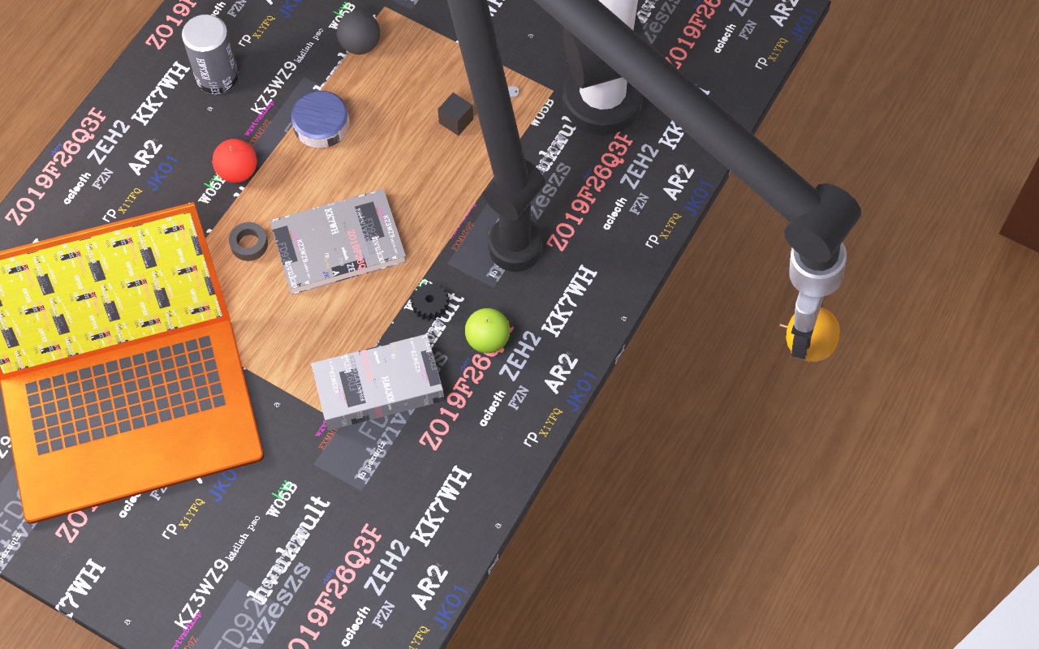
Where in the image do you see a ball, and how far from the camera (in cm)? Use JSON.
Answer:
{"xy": [358, 32], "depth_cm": 256.4}

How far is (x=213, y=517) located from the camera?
2.297 metres

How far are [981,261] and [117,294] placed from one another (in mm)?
1772

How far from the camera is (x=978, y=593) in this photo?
3.043m

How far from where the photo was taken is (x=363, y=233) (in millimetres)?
2462

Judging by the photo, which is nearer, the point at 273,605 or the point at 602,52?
the point at 602,52

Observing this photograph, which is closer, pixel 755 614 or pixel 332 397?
pixel 332 397

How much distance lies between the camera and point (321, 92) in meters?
2.548

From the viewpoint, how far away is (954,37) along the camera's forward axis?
3.560 meters

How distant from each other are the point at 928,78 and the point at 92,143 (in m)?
1.792

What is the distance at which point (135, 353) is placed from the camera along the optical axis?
239.0cm

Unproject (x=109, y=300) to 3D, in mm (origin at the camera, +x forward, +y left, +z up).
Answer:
(2340, 567, 33)

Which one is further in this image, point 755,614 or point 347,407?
point 755,614

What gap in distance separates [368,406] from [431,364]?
106 mm

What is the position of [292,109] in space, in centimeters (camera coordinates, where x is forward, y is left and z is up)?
(254.0, 34.0, 32.3)

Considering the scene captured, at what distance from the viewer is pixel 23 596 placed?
3052mm

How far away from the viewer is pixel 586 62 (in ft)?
7.888

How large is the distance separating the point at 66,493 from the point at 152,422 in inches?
5.89
